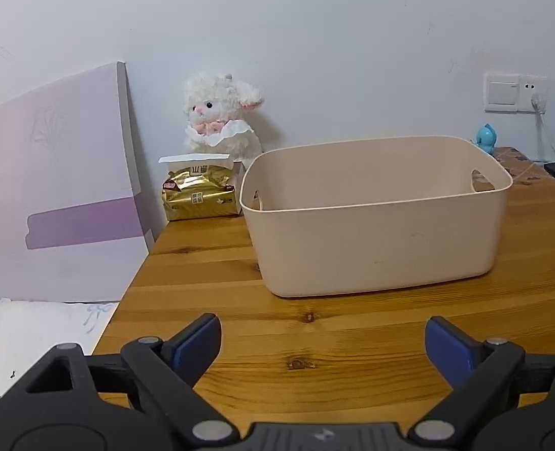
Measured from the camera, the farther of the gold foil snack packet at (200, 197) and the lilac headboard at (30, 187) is the lilac headboard.
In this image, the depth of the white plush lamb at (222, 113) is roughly 0.699 metres.
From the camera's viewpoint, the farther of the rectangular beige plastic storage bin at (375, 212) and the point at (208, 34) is the point at (208, 34).
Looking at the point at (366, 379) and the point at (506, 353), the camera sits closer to the point at (506, 353).
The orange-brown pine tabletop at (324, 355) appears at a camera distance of 0.344 metres.
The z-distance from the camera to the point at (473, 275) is 0.384 metres.
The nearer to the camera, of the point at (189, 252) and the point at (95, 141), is the point at (189, 252).
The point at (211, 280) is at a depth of 0.488 metres.
